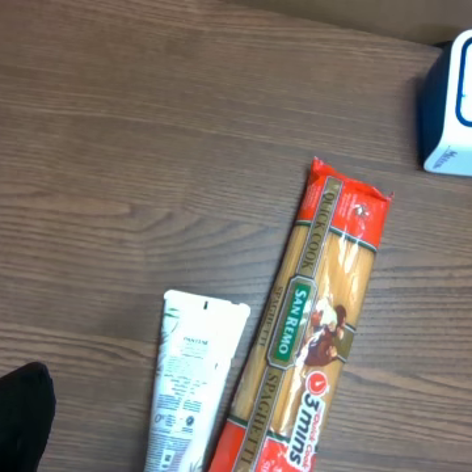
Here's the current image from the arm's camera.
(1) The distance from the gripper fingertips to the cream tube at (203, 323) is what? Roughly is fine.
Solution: Distance is 11 in.
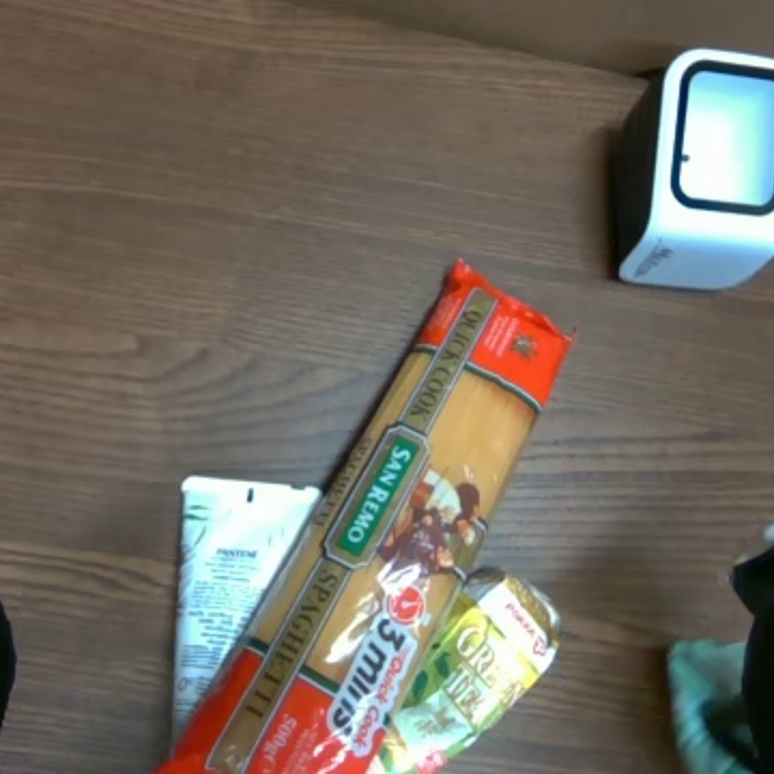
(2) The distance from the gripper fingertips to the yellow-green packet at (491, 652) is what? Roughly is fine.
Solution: Distance is 11 in.
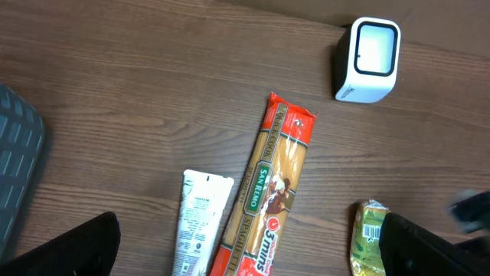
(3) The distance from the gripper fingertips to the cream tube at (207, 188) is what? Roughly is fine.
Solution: Distance is 11 in.
